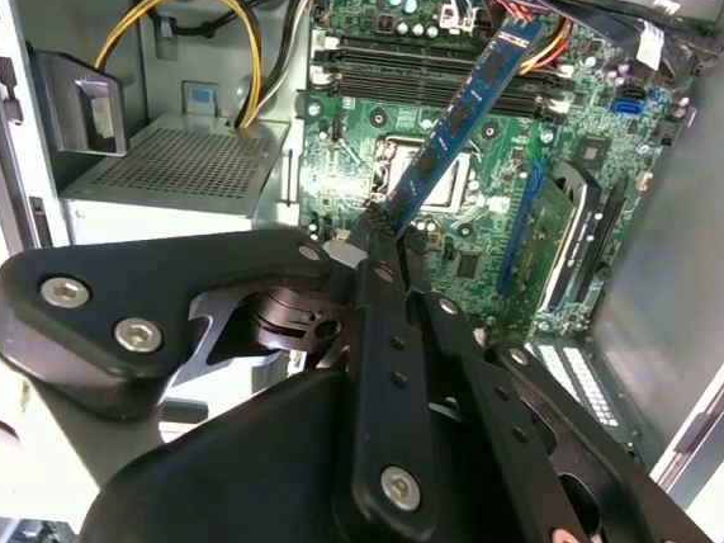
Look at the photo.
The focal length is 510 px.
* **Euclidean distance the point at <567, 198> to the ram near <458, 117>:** 173 millimeters
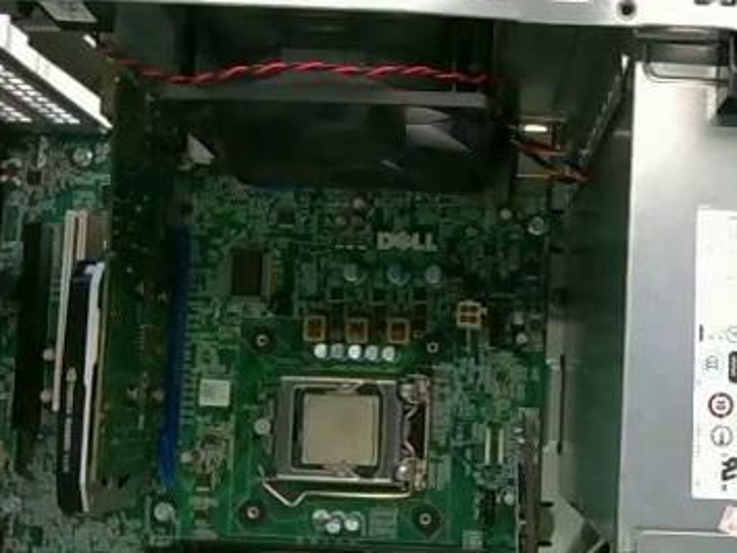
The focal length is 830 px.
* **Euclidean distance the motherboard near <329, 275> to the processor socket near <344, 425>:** 66 millimeters
